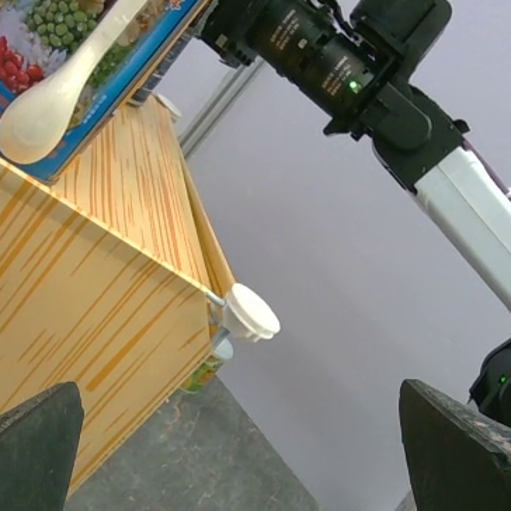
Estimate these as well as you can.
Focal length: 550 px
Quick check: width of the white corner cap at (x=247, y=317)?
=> approx. 1.3 inches
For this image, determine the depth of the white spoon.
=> approx. 9.1 inches
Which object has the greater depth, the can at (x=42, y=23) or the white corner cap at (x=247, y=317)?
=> the white corner cap
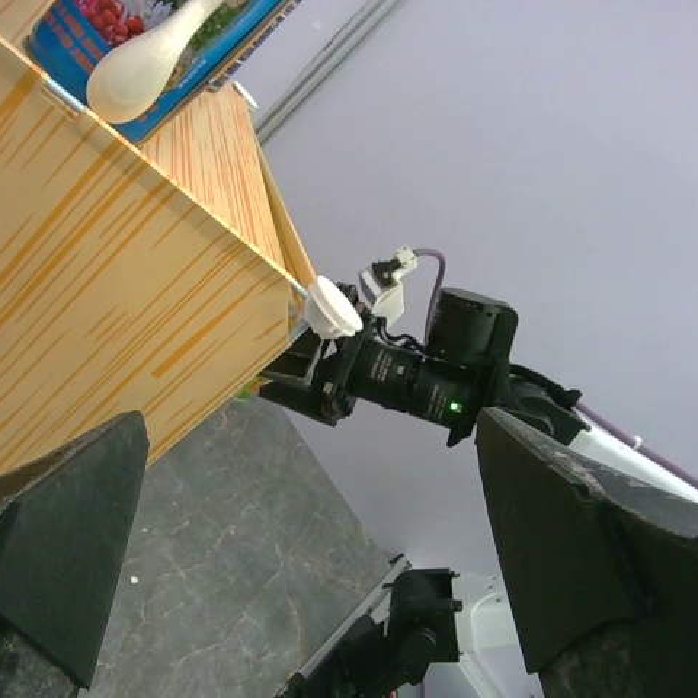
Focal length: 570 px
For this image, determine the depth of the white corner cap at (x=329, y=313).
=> approx. 11.2 inches
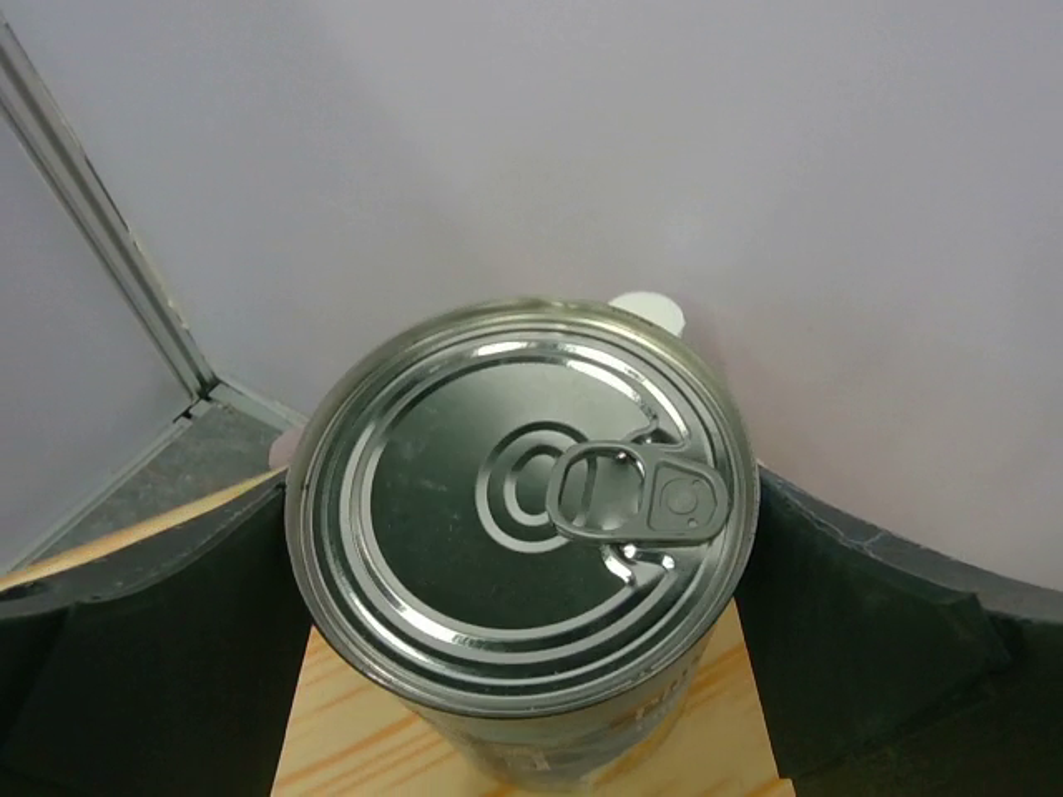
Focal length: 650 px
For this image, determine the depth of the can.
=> approx. 4.2 inches
